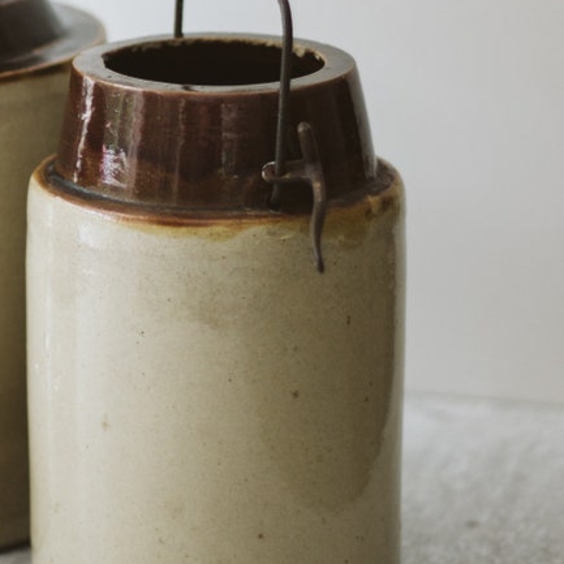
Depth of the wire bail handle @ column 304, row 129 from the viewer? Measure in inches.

Approx. 35.8 inches.

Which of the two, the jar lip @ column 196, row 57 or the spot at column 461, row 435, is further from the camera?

The spot at column 461, row 435.

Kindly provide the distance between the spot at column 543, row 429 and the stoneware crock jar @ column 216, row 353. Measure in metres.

Approx. 0.289 metres.

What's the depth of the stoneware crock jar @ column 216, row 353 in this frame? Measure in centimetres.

Approx. 92.0 centimetres.

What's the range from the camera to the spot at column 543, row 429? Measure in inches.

Approx. 45.7 inches.

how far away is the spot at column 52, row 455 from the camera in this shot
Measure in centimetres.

Approx. 96.6 centimetres.

